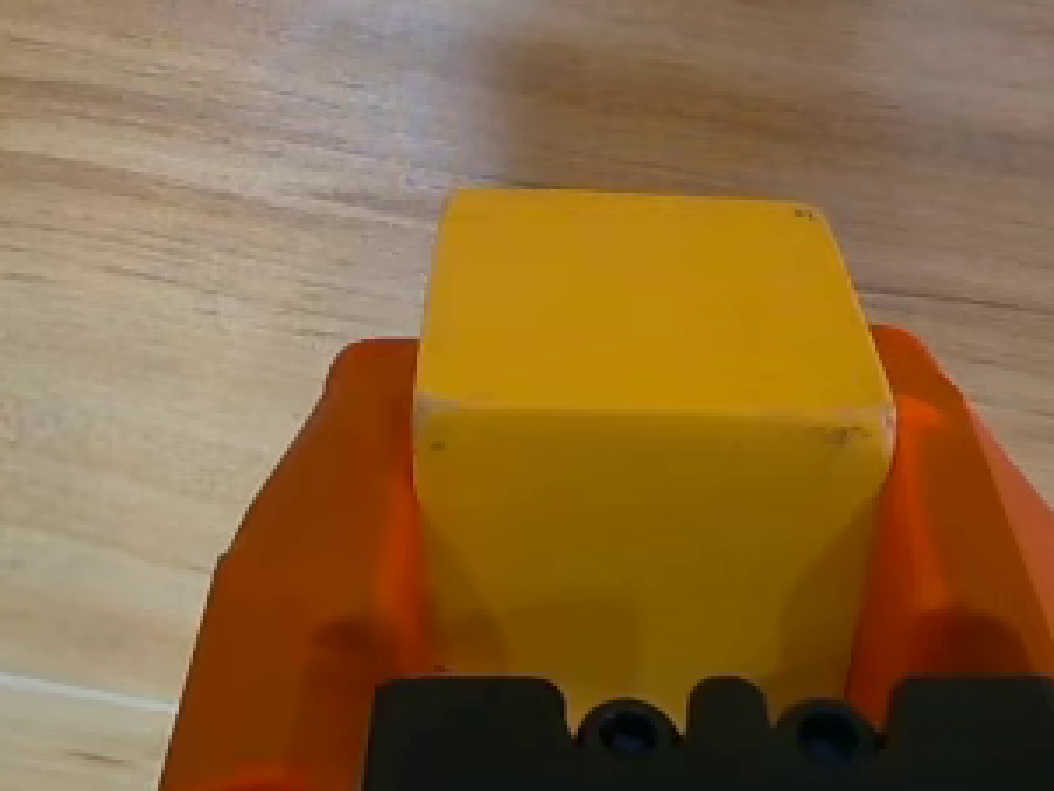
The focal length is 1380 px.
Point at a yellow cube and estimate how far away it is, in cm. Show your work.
Position in the image: (653, 393)
Edge pixels: (413, 444), (888, 466)
Apparent span = √((888 - 413)² + (466 - 444)²) = 476 px
Physical span ≈ 3.9 cm
Distance = focal length · physical span / apparent span = 1380 · 3.9 / 476 = 11.3 cm
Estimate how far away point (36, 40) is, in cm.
18.4
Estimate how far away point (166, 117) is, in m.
0.187
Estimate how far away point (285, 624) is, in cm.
10.1
